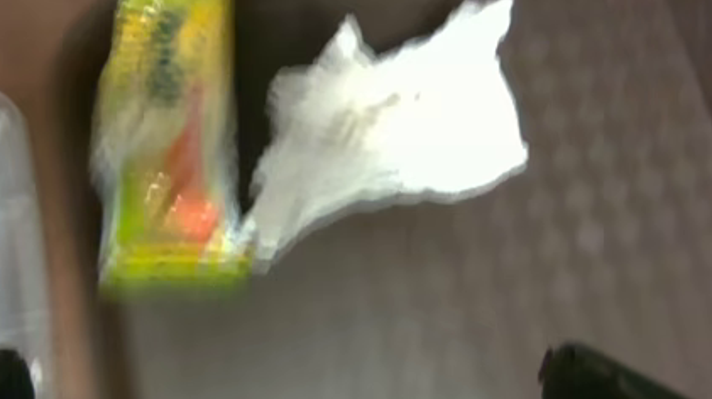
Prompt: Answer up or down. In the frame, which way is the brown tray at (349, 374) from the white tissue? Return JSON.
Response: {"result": "down"}

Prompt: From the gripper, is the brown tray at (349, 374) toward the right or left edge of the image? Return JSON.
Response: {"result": "right"}

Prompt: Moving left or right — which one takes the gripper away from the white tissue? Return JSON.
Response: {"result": "left"}

